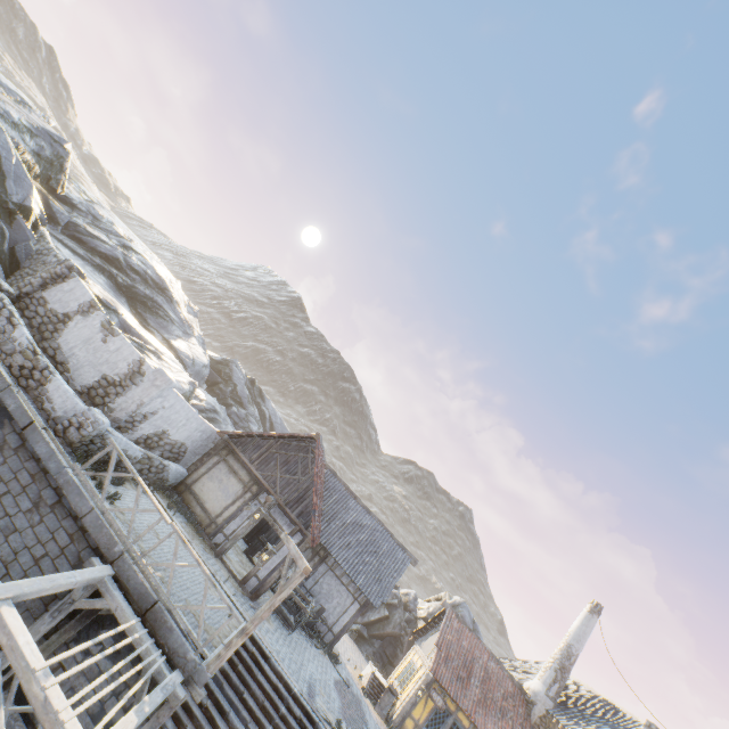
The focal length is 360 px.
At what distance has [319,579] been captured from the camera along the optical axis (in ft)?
61.9

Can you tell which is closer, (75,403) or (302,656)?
(75,403)

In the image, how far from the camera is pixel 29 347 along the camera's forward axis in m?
11.3

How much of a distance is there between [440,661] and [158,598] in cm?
1581

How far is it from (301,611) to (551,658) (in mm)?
14259

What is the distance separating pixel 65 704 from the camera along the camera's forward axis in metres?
5.22

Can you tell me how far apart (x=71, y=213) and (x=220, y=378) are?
16.1 metres

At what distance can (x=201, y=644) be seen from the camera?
8.42 metres

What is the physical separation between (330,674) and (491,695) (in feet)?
30.1

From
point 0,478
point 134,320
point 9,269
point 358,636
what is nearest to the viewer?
point 0,478

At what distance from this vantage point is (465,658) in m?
19.1

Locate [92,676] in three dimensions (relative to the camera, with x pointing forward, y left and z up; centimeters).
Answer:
(797, 594, -681)

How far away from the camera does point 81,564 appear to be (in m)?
8.90

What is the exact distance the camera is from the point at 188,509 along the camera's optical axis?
14750 mm

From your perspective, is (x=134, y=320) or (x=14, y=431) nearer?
(x=14, y=431)

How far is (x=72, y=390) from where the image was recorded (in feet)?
36.6

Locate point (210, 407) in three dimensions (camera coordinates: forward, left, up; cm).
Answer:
(2638, 1117, -309)

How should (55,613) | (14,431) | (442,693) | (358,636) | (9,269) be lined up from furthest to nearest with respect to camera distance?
(358,636) → (442,693) → (9,269) → (14,431) → (55,613)

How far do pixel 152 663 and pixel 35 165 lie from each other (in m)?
23.2

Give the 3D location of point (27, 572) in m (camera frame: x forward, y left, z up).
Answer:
(8.63, 7.97, -4.92)

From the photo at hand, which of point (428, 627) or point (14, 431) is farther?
point (428, 627)

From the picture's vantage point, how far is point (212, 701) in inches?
390

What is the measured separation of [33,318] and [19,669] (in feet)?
37.9
